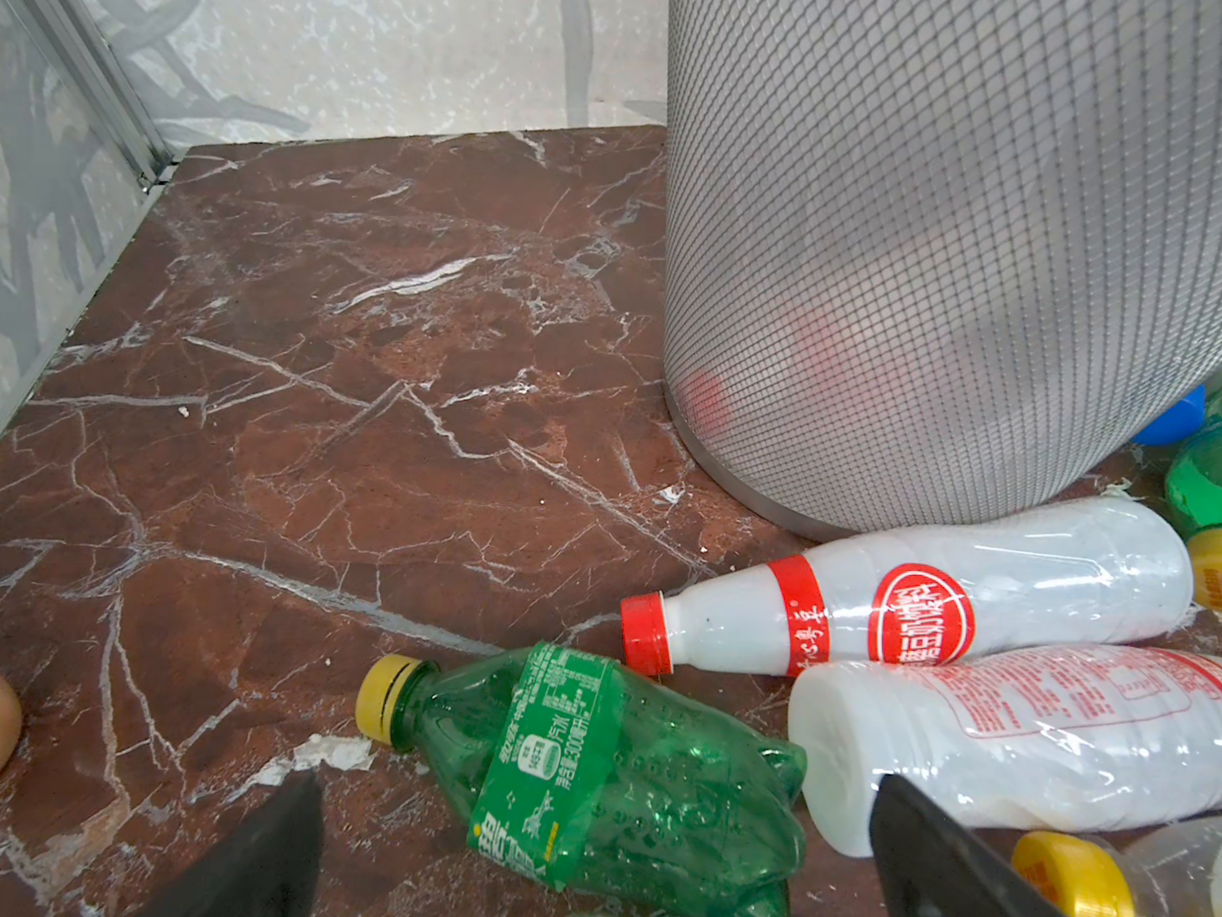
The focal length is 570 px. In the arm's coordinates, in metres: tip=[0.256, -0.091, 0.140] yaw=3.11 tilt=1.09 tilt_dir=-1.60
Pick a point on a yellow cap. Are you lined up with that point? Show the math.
Yellow cap: at (383, 699)
Going straight down, the gripper lands at: (590, 868)
Offset right in the image ≈ -0.076 m
Offset up in the image ≈ 0.050 m
Image right, in the arm's axes = (cos(yaw), sin(yaw)) = (cos(3.11), sin(3.11)) = (-1.000, 0.032)
Image up, in the arm's axes = (-sin(yaw), cos(yaw)) = (-0.032, -1.000)
Move = offset right × image right + offset up × image up = -0.076 × (-1.000, 0.032) + 0.050 × (-0.032, -1.000) = (0.074, -0.052) m
Goal = tip + move = (0.256, -0.091) + (0.074, -0.052) = (0.330, -0.143) m
Distance to move = √(0.074² + (-0.052)²) = 0.090 m
Lined up (within 0.02 m)? 0.090 ≥ 0.02, so no
